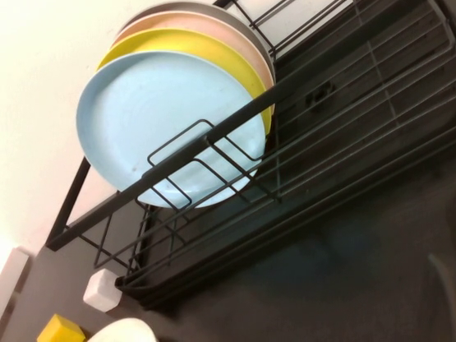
will need to grip the small white block at 103,296, how wide is it
Reply in plain English.
Answer: I'd estimate 0.043 m.
Q: distance between the small yellow block at 61,330 and the rack at 384,83? Reply in plain English.
Answer: Roughly 0.460 m in a straight line.
nearer the camera? the light blue plate or the small white block at 103,296
Reply in plain English.
Answer: The light blue plate.
How far do you reckon the small white block at 103,296 is from the light blue plate at 146,95? Reply in plain English.
Answer: About 0.252 m, straight-line.
